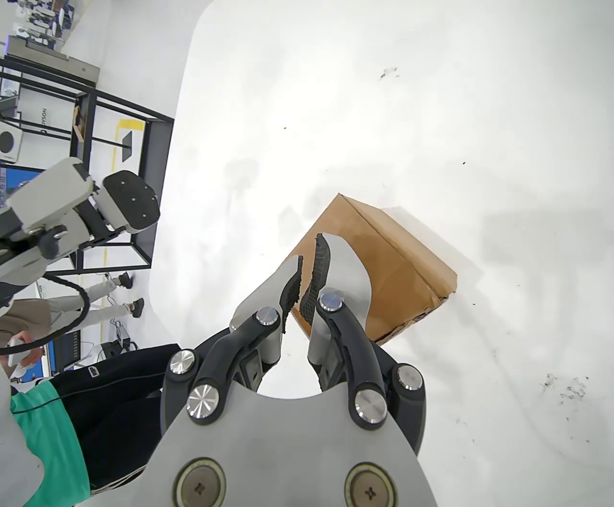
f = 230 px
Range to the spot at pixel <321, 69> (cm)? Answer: 23.5
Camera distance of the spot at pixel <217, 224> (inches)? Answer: 13.7
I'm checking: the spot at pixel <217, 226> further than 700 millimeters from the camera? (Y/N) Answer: N.
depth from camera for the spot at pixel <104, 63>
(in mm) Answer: 2519
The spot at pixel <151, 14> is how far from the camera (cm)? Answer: 188.0
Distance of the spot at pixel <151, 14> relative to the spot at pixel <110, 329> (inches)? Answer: 125.6
